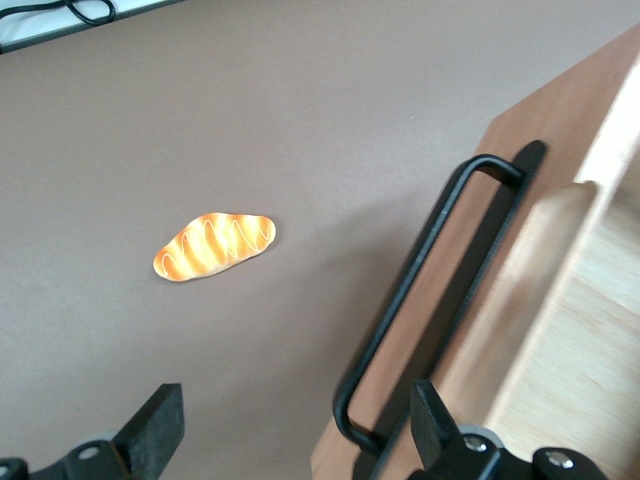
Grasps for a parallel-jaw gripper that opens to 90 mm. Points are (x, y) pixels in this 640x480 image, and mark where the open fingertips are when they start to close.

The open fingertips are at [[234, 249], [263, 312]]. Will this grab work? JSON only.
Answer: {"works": false, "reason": "finger_hits_object"}

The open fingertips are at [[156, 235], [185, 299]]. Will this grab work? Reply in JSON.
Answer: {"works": false, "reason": "off_balance"}

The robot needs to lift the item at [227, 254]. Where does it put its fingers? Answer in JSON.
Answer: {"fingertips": [[199, 208], [231, 277]]}

